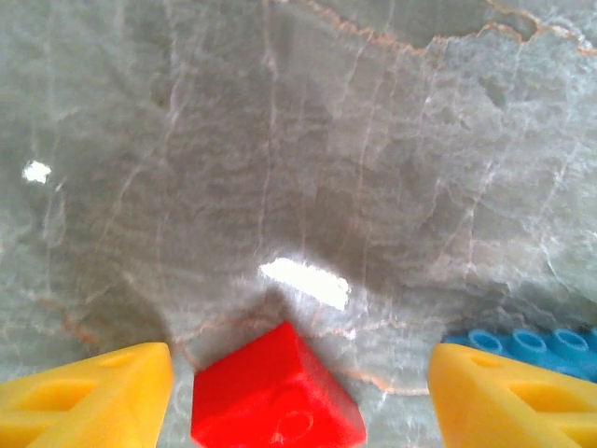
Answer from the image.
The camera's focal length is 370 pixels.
[INFO] closer: the surface at <102, 419> or the surface at <255, 431>: surface at <102, 419>
[INFO] the surface at <242, 237> depth (from camera) (mm): 88
[INFO] depth at the surface at <82, 375> (mm): 72
[INFO] the surface at <89, 363> or the surface at <384, 268> farther away: surface at <384, 268>
[INFO] the surface at <299, 347> z distance from camera (mm): 95
